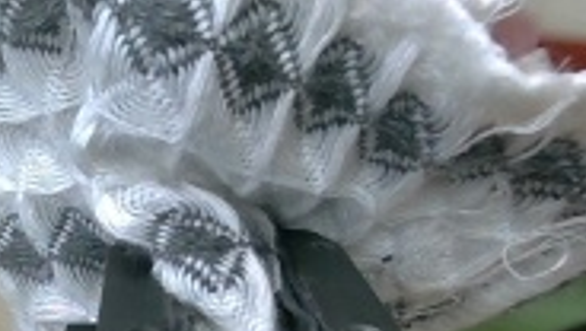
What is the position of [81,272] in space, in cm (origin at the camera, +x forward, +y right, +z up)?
(8.8, -2.8, -1.4)

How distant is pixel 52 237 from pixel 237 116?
0.096ft

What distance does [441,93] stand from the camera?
8.0cm

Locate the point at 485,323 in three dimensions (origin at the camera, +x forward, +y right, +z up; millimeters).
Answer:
(98, 26, -22)

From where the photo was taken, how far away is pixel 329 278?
0.269 ft

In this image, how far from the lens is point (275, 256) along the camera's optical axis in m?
0.086

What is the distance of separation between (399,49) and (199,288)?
0.111ft

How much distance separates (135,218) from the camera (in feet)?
0.266

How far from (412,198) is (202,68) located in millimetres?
31

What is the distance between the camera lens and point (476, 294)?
9.5cm

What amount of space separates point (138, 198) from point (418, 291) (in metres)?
0.039

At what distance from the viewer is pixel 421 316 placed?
0.098m

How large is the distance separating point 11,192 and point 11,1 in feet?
0.077

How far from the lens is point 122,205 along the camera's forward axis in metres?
0.081

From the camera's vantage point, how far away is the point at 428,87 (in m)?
0.080

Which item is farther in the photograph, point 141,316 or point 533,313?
point 533,313

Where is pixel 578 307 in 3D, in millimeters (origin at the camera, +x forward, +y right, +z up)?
(95, 36, -18)

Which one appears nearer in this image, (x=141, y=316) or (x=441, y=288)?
(x=141, y=316)

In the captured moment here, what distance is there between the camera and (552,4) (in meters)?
0.076

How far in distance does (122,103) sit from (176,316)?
0.025 meters
